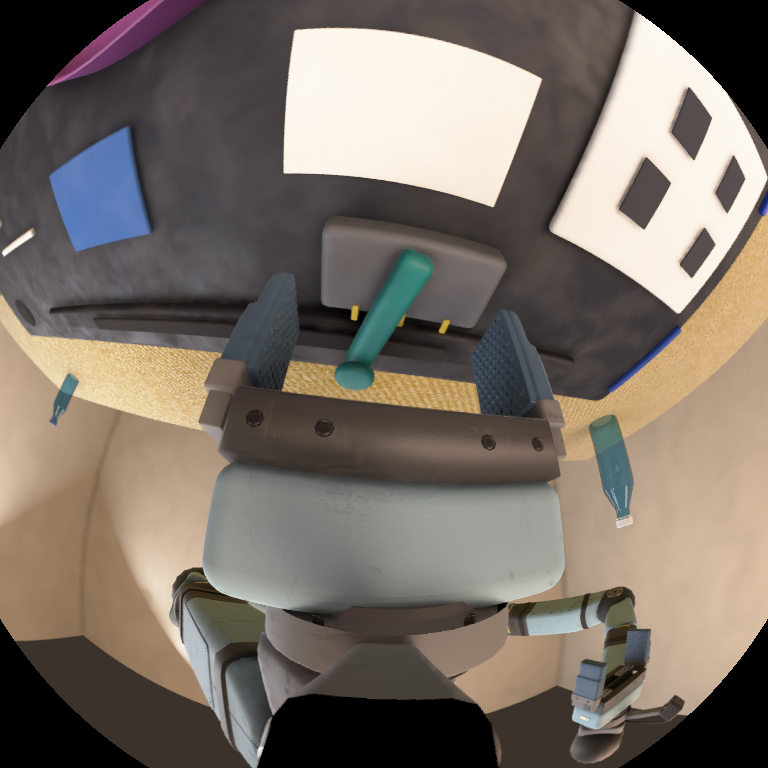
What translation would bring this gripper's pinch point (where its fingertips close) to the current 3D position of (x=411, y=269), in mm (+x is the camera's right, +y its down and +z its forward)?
(8, -22, -8)

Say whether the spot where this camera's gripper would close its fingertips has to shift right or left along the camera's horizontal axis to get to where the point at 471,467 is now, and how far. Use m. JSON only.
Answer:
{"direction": "right", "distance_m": 0.017}

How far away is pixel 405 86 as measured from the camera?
0.07 metres

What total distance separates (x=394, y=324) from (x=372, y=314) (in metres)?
0.01

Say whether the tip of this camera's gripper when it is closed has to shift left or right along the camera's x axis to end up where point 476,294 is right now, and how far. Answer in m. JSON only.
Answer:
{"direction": "right", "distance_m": 0.048}

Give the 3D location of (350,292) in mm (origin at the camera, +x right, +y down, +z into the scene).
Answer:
(-19, -52, 147)

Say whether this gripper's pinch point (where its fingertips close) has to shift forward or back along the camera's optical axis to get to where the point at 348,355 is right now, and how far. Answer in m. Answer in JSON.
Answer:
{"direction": "forward", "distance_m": 0.052}

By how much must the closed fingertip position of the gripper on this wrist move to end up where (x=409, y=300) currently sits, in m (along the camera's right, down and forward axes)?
(0.008, -0.011, 0.008)

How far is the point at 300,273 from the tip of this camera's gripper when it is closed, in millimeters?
76

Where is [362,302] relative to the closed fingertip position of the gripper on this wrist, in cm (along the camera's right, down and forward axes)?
(-1.8, -1.6, 2.6)

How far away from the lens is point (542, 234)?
12.3cm

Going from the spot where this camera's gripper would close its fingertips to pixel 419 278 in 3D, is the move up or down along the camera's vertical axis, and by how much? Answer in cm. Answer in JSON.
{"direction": "up", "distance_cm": 1.9}

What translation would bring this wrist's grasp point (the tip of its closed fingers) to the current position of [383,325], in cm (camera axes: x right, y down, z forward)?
(-0.5, -0.1, 2.3)

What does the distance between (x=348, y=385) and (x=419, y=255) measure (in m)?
0.10

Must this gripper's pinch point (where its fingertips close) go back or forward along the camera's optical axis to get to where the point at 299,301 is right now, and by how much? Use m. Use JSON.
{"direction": "forward", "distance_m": 0.050}

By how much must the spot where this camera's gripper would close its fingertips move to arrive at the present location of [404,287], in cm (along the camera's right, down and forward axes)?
(0.5, -1.6, 0.1)

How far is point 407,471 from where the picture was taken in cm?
6.1

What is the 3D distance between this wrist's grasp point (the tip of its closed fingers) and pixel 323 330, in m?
0.07

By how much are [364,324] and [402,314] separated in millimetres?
25

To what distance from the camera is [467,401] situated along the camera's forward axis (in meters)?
0.37
